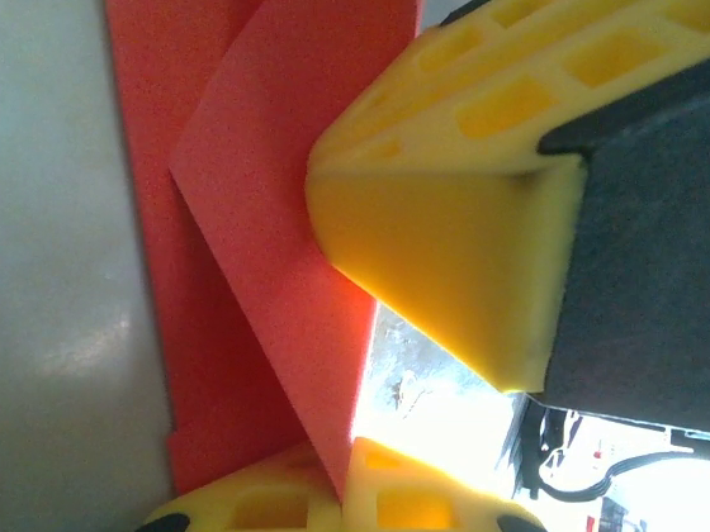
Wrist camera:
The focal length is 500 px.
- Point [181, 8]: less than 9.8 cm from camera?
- Yep
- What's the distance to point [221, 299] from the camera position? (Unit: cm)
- Approximately 7.2 cm
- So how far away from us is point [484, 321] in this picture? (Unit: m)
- Approximately 0.060 m
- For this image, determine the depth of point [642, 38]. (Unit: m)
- Approximately 0.052 m
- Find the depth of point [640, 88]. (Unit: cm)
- Approximately 4.6 cm
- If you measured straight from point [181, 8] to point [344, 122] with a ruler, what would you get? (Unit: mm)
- Approximately 28 mm
